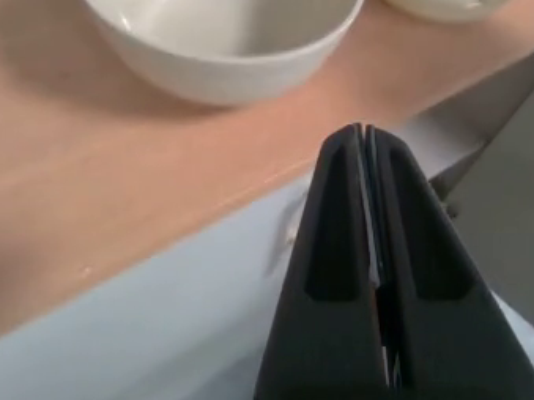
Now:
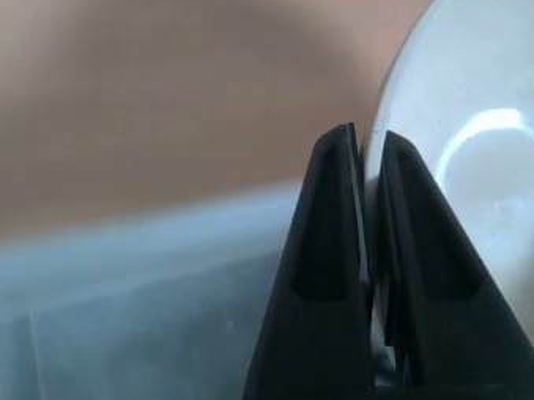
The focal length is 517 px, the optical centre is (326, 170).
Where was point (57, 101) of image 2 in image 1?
out of view
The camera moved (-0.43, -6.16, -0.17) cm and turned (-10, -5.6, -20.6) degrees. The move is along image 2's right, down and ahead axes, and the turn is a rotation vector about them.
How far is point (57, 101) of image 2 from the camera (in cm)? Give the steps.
Match in image 1: out of view, so can't triangulate
Estimated depth ≈ 24.2 cm
